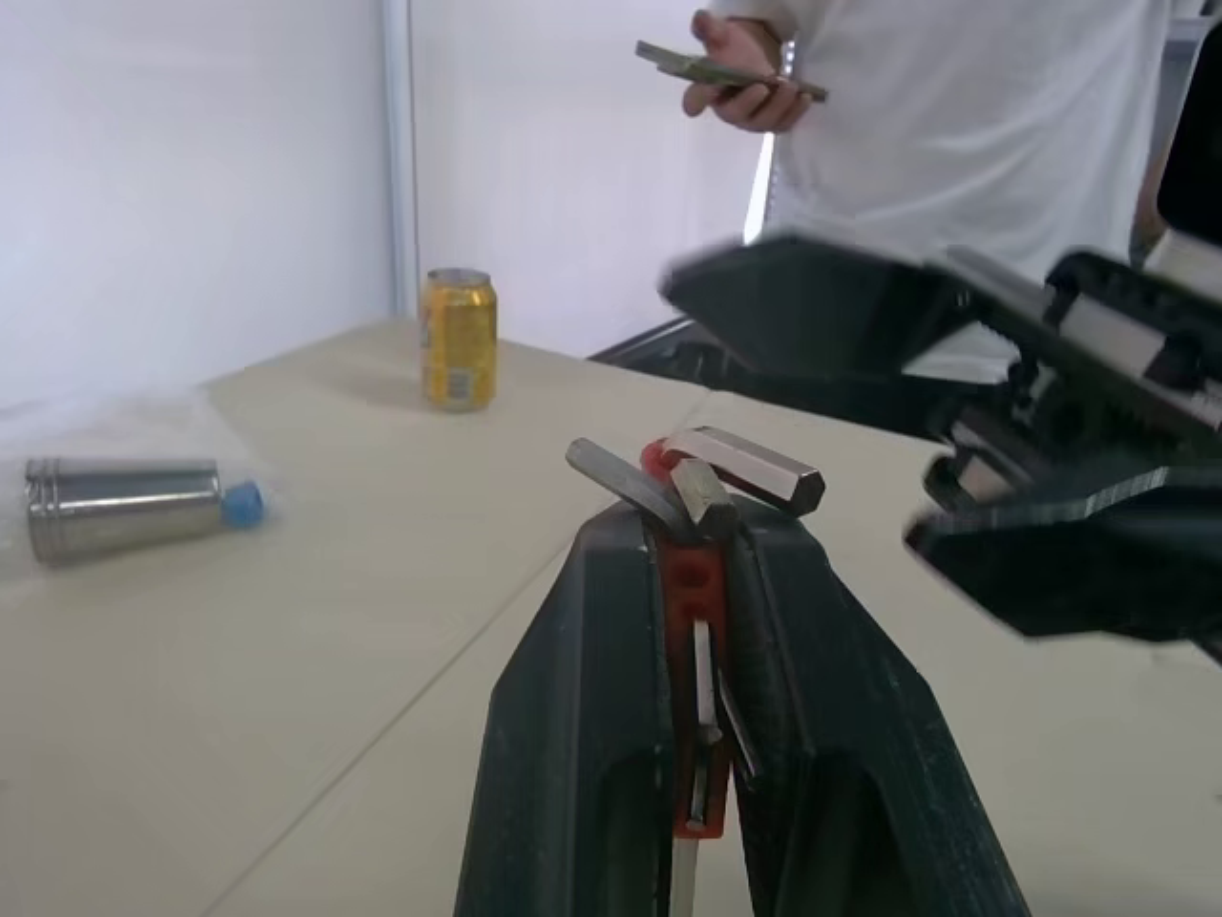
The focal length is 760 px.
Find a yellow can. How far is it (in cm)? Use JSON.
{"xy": [457, 339], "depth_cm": 63.1}
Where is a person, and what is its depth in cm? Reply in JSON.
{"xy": [955, 136], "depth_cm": 81.0}
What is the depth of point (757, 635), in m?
0.069
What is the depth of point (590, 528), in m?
0.085
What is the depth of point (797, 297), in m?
0.152
